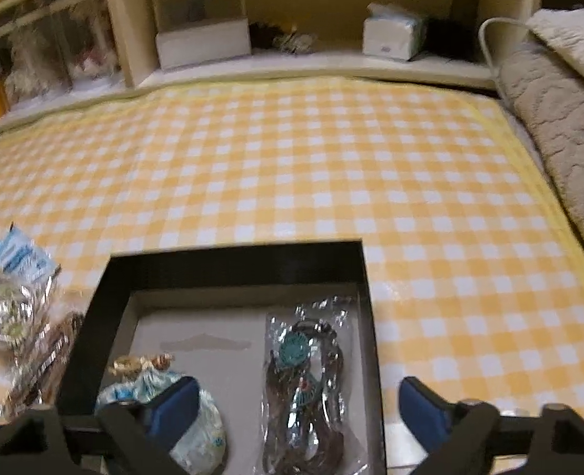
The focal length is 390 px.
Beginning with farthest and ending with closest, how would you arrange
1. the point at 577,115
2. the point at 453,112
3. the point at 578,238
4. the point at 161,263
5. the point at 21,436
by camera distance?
the point at 453,112 > the point at 577,115 > the point at 578,238 > the point at 161,263 > the point at 21,436

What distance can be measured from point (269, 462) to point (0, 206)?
52.6 centimetres

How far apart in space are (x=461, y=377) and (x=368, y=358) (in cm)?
7.9

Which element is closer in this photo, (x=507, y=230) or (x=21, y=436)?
(x=21, y=436)

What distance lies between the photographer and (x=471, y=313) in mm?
299

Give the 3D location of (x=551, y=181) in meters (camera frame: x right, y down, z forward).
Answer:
(0.332, -0.083, 0.422)

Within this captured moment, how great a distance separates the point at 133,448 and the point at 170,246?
331 millimetres

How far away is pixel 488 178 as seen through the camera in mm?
424

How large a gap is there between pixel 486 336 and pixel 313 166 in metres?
0.27

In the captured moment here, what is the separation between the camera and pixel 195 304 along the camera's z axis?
1.050ft

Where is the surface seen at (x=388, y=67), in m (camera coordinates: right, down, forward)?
(0.165, -0.301, 0.624)

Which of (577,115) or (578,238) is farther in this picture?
(577,115)

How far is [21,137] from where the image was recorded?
619 millimetres

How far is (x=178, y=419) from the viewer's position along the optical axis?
0.10m

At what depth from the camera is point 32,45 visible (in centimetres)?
64.8

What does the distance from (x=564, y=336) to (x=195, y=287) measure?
1.055 ft

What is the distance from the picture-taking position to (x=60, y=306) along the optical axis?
0.34 meters

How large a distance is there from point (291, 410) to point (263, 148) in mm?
339

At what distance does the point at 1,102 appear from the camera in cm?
72.1

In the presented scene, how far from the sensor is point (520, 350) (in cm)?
26.9

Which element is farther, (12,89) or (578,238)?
(12,89)

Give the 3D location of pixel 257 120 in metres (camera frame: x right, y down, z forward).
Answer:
(-0.050, -0.168, 0.542)

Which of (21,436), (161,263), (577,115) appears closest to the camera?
(21,436)
